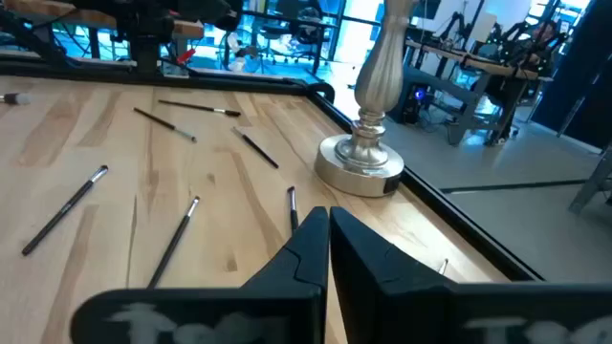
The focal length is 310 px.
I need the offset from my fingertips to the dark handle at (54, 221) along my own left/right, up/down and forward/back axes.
Approximately 0.238 m left, 0.087 m down and 0.148 m forward.
